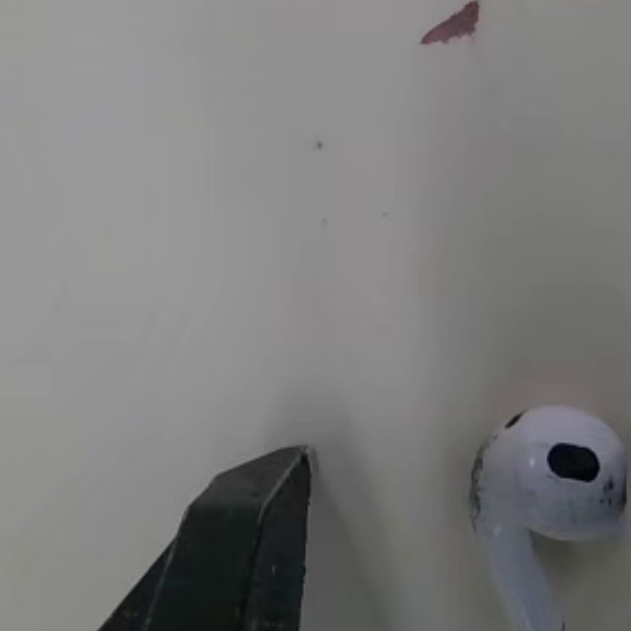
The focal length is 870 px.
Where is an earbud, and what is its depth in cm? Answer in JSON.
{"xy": [556, 483], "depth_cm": 9.8}
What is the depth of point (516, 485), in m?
0.099
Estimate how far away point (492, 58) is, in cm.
9.6
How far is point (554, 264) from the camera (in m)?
0.100
